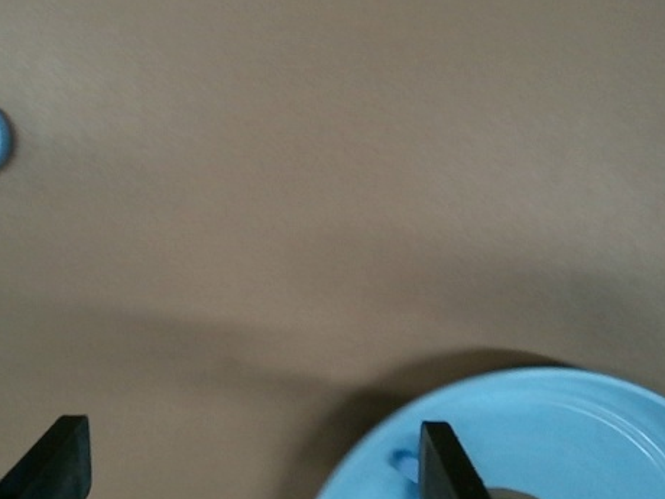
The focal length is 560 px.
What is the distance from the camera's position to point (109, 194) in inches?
9.05

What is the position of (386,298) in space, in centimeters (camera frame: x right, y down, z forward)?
(2.3, 2.1, 24.3)

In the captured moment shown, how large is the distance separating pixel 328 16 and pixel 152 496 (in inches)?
8.73

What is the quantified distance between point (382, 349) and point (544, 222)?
0.09 m

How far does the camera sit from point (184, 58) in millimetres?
225

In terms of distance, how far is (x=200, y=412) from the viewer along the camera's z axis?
244 millimetres

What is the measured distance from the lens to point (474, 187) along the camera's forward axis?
23.9 cm

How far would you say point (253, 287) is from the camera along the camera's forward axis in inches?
9.40

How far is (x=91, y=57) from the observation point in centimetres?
22.2

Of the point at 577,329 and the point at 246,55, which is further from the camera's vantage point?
the point at 577,329

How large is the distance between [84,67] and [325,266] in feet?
0.43

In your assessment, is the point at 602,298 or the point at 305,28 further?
the point at 602,298

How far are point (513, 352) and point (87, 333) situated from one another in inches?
7.28

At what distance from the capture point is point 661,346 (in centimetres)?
25.3

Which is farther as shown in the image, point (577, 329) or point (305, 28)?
point (577, 329)

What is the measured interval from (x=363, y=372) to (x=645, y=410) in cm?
11.2

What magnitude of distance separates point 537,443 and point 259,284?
0.14m

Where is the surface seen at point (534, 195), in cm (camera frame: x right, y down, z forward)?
(8.4, -2.3, 24.1)

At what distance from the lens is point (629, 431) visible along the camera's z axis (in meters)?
0.24

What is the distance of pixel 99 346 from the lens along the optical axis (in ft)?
0.78

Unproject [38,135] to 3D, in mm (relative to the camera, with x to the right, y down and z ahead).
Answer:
(-124, -48, 225)
